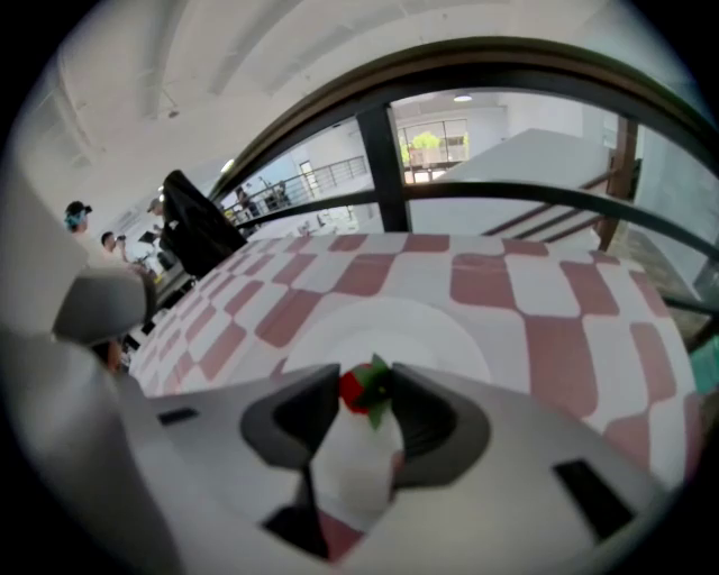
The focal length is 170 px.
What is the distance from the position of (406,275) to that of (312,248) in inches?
8.14

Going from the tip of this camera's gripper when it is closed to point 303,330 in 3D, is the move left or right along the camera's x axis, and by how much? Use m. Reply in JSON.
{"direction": "left", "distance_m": 0.056}

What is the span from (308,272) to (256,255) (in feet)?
0.850

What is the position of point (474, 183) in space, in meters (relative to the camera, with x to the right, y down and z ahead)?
(0.185, -0.167, 0.229)

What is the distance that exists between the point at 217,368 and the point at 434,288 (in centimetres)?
27.0

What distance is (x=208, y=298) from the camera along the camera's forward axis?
1.011ft

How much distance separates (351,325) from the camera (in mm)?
145

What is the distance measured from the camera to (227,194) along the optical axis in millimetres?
583

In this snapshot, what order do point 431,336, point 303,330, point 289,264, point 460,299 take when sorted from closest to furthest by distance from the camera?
point 431,336, point 460,299, point 303,330, point 289,264

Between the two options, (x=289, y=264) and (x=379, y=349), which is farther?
(x=289, y=264)

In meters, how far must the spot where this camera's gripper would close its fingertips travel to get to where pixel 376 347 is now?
0.030

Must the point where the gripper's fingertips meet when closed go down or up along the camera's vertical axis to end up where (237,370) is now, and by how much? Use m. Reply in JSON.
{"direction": "down", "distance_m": 0.043}

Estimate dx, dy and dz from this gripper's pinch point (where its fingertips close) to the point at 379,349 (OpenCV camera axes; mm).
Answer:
(19, 0, 23)

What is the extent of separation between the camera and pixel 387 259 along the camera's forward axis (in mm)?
220

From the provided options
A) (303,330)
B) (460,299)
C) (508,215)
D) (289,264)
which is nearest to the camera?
(460,299)

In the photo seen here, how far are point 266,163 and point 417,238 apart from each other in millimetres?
478

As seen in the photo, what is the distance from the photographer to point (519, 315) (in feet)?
0.372

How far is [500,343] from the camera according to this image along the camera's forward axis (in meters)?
0.104

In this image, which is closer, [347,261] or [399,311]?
[399,311]

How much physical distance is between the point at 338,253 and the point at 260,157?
0.403 metres

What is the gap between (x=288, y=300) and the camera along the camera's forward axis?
213 millimetres

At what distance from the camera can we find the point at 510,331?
10.7 cm

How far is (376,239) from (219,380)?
11.44 inches

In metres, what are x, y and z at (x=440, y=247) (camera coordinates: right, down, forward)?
(0.101, -0.047, 0.209)

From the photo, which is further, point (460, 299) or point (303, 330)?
point (303, 330)

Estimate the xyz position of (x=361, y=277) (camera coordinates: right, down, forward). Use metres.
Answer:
(-0.003, -0.007, 0.205)

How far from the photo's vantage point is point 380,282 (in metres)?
0.190
